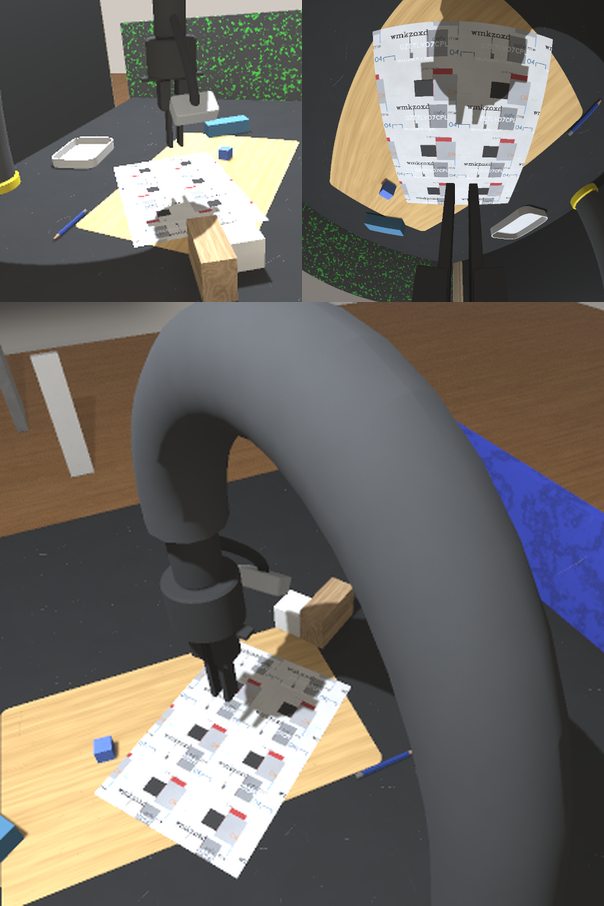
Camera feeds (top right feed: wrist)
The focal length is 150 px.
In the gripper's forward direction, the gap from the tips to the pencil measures 9.0 cm.
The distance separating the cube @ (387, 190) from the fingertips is 16.9 cm.
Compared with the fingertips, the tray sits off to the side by 16.0 cm to the right.
